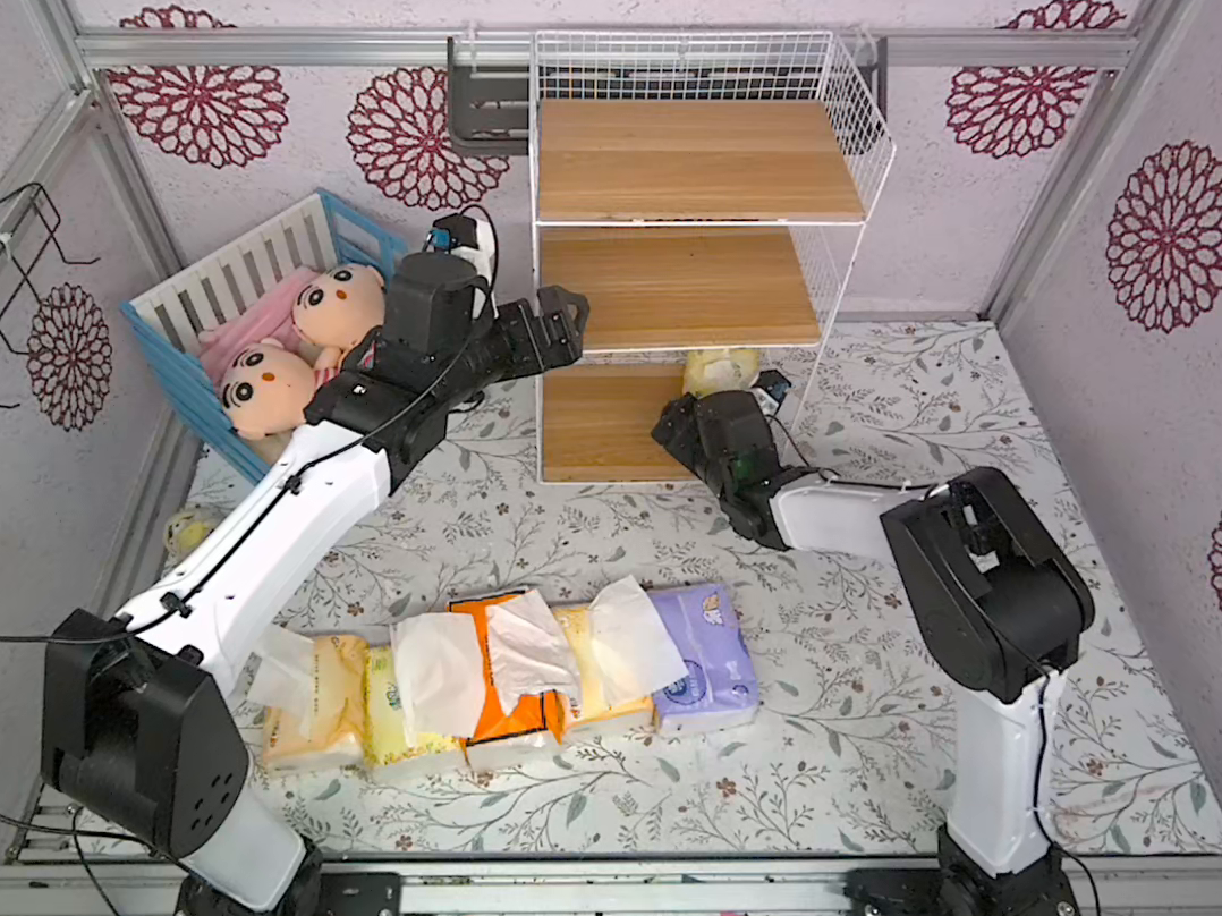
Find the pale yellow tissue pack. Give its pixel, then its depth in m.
(621, 656), 0.853 m
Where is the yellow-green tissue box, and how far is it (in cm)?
(421, 686), 82.2 cm
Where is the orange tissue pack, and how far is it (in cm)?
(529, 676), 79.9 cm
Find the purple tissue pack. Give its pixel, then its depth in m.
(722, 680), 0.850 m
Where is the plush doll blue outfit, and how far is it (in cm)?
(351, 307), 102.3 cm
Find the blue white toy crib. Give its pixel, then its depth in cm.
(175, 315), 100.5 cm
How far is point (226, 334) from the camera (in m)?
1.069
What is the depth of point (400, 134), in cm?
105.9
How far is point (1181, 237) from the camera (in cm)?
92.6
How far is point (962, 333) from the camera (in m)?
1.236
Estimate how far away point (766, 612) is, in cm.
95.0
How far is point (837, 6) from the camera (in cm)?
93.9
